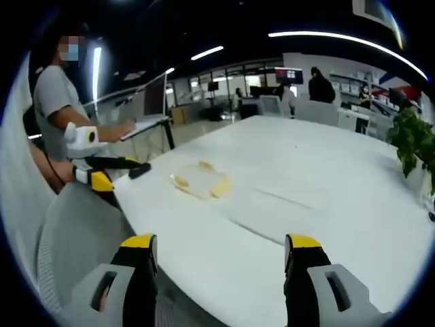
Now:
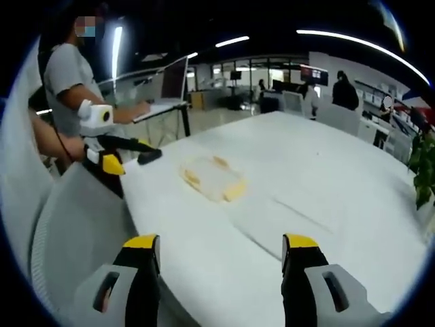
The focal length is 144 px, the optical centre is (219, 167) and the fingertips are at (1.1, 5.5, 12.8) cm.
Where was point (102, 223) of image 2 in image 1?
[104, 232]
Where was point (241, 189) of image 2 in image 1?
[228, 186]
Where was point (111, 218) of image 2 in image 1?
[111, 227]
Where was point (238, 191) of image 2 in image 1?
[225, 188]
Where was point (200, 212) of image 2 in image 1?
[192, 210]
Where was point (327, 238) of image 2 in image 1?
[316, 218]
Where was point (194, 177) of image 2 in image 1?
[183, 181]
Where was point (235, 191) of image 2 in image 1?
[222, 189]
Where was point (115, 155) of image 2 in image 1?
[104, 173]
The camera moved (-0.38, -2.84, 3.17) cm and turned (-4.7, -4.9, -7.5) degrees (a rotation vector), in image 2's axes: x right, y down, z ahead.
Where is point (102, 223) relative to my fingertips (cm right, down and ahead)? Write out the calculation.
Same point in image 1: (104, 232)
Lens distortion: too large to triangulate
Estimated depth ≈ 19.5 cm
Right of the camera ≈ -22.8 cm
Down from the camera ≈ 11.0 cm
Offset = (right, down, depth) - fingertips = (-22.8, 11.0, 19.5) - (1.1, 5.5, 12.8) = (-23.9, 5.5, 6.7) cm
If I closed now, would that point be between the fingertips? no
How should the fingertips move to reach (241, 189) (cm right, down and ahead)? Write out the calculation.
Same point in image 1: (228, 186)
Lens distortion: small
With the camera's turn undone = (228, 186) rotated by (4.7, 4.9, 7.5) degrees = (239, 176)
Parallax in y = 176 - 189 = -13 px
Pixels from centre = 176 - 167 = 9 px
Depth = (focal length * move down - pixels from centre * move ahead) / parallax = (144 * (-2.84) - 9 * 3.17) / (-13) = (-408.96 - 28.53) / (-13) = -437.49 / (-13) = 33.7 cm
Right of the camera ≈ 5.1 cm
Down from the camera ≈ 5.3 cm
Offset = (right, down, depth) - fingertips = (5.1, 5.3, 33.7) - (1.1, 5.5, 12.8) = (4.0, -0.2, 20.9) cm
If I closed now, would that point be between the fingertips? no
